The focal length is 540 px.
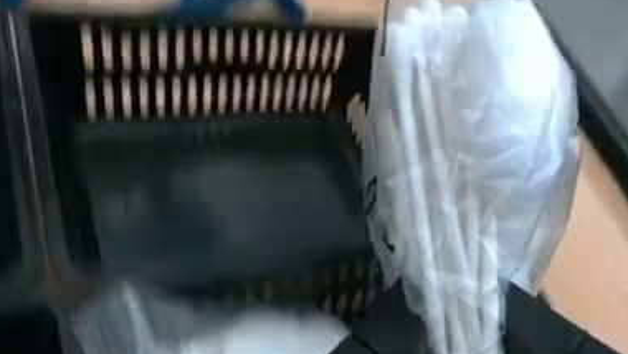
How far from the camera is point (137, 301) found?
15.7 cm

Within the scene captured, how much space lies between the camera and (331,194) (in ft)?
0.86

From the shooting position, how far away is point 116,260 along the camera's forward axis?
213mm

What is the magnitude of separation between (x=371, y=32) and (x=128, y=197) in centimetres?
13.3

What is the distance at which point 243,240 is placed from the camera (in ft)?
0.77

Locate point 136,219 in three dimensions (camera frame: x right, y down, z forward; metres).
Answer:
(-0.070, 0.017, 0.226)

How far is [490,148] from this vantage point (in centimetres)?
8.7

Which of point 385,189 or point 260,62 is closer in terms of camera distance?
point 385,189

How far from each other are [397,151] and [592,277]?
0.817 feet

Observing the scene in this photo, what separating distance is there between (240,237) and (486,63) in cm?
16.0

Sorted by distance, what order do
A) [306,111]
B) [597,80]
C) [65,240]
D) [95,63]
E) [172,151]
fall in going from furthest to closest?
1. [597,80]
2. [306,111]
3. [172,151]
4. [95,63]
5. [65,240]

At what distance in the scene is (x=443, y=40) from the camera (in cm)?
9.7

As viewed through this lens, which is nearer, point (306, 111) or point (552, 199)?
point (552, 199)

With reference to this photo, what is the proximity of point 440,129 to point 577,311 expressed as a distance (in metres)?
0.23

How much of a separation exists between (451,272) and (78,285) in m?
0.11

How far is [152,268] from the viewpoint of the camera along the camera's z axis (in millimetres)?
214

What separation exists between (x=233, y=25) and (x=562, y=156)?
0.18 metres

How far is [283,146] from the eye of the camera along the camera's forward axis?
27.1cm

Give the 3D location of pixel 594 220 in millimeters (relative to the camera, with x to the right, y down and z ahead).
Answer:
(175, 27, 312)

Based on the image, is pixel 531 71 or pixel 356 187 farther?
pixel 356 187

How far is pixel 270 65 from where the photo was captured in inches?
10.09

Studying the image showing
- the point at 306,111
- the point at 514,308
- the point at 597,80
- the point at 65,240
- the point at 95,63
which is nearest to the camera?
the point at 514,308

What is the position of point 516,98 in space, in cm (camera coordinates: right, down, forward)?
(3.6, -1.4, 9.1)
